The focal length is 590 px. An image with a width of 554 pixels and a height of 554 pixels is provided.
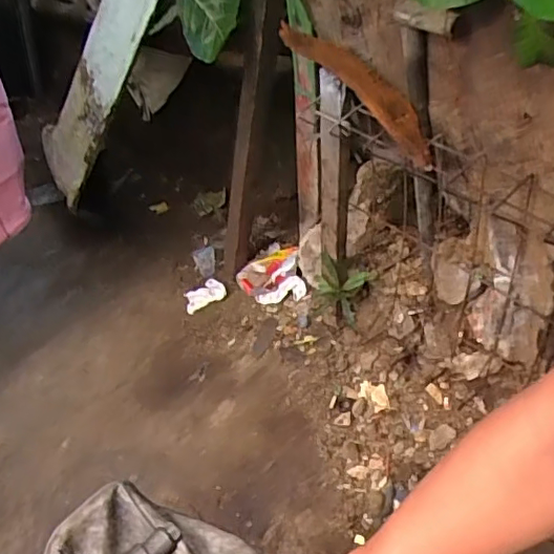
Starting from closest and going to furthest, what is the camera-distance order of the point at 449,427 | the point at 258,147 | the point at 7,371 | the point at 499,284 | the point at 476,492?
the point at 476,492 → the point at 499,284 → the point at 449,427 → the point at 7,371 → the point at 258,147

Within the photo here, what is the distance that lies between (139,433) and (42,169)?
3.428 feet

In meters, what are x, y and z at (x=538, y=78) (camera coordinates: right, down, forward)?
(0.358, -0.272, 0.807)

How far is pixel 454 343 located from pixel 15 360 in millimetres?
1110

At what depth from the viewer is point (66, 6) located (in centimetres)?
189.4

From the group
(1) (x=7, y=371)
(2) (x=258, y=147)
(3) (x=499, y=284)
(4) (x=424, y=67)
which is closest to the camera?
(4) (x=424, y=67)

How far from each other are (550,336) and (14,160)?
1097mm

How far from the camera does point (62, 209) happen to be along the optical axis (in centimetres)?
182.8

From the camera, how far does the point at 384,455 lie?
51.63 inches

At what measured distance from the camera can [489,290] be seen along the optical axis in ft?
3.787

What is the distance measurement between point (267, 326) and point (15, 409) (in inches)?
25.55

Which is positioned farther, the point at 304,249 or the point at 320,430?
the point at 304,249

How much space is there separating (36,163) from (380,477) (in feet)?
4.833

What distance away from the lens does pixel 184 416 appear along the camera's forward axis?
143.2 cm

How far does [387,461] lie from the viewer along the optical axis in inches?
51.09

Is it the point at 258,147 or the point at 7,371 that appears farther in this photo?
the point at 258,147

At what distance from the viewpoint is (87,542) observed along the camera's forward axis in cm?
65.2

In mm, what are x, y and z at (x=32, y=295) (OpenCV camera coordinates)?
(-653, 49, 1569)

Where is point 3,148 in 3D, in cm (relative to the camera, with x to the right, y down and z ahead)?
(-53.1, -24.9, 114.3)

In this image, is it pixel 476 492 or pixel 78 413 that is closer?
pixel 476 492

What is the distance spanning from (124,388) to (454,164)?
38.42 inches

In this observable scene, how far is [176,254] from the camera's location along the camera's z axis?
5.972 ft

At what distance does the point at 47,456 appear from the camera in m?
1.344
